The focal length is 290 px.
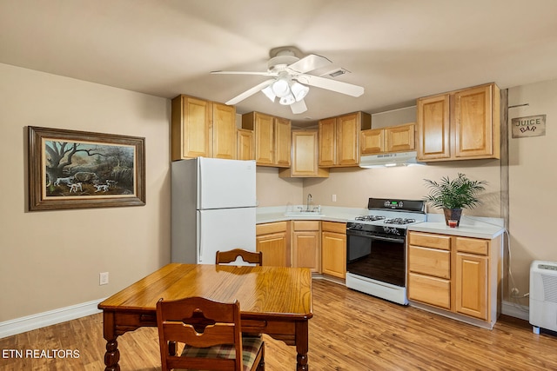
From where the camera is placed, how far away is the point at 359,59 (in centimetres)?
235

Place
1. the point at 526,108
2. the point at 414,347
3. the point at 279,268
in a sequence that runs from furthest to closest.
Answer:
the point at 526,108, the point at 414,347, the point at 279,268

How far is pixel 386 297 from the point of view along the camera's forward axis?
3.30 metres

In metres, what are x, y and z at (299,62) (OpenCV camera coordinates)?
(0.14, -0.78, 1.81)

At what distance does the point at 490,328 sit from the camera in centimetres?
269

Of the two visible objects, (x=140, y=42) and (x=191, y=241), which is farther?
(x=191, y=241)

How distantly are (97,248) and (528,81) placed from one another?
4660 mm

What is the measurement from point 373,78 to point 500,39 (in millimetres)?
988

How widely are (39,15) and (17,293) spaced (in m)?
2.35

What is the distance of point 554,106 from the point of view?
9.04 feet

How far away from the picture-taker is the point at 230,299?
143cm

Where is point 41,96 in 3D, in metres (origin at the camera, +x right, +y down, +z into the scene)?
(-2.21, -0.83, 2.66)

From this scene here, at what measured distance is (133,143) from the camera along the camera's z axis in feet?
10.4

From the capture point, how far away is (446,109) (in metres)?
3.11

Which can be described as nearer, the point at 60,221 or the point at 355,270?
the point at 60,221

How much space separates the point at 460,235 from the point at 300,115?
2.52m

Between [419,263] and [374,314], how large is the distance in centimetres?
72

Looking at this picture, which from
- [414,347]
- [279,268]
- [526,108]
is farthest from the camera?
[526,108]

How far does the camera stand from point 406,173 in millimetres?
3795

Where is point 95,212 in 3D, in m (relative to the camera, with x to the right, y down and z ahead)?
(-1.90, 0.28, 2.97)

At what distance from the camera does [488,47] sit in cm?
212

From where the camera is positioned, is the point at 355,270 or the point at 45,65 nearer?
the point at 45,65

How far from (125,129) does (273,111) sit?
1859mm
